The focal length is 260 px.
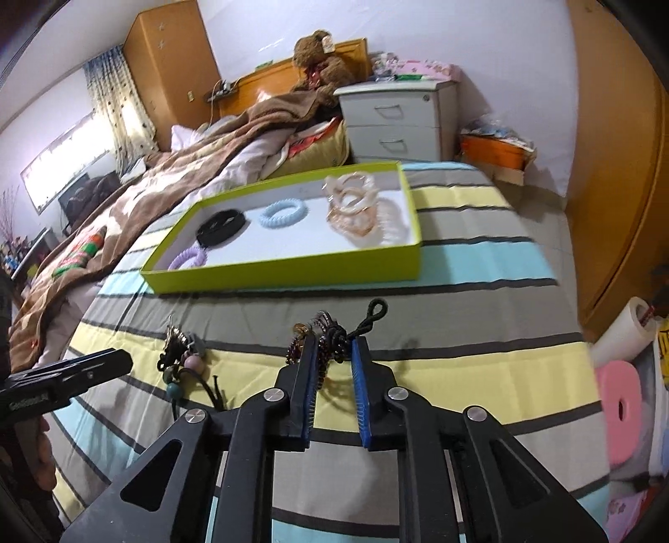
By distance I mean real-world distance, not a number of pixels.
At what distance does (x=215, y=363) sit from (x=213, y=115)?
2.364 meters

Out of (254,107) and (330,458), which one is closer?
(330,458)

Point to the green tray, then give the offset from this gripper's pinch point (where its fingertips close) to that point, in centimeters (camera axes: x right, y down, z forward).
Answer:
[292,274], offset (-3.1, -4.1, 6.3)

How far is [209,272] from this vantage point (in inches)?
7.90

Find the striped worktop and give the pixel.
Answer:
[480, 329]

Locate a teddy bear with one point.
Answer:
(317,58)

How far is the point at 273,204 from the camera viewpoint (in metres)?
0.300

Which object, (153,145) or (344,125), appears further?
(153,145)

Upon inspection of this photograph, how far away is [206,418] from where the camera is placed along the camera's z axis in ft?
0.203

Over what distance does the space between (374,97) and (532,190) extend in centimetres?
92.9

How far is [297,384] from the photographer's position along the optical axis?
8.0cm

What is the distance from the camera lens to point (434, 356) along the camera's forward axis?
5.51 inches

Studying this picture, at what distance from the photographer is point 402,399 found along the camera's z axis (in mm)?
71

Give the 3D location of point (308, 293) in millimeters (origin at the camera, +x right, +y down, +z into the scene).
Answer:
(-19, 10, 199)

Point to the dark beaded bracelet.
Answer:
(324, 342)

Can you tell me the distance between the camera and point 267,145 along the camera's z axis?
79.3cm

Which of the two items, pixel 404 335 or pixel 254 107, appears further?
pixel 254 107

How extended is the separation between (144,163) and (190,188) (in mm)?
1944

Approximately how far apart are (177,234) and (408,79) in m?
1.094

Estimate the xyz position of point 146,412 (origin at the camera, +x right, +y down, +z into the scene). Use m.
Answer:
(-0.149, 0.105, 0.145)

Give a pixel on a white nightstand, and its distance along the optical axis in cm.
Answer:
[397,121], 79.3 cm

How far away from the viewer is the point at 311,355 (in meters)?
0.098
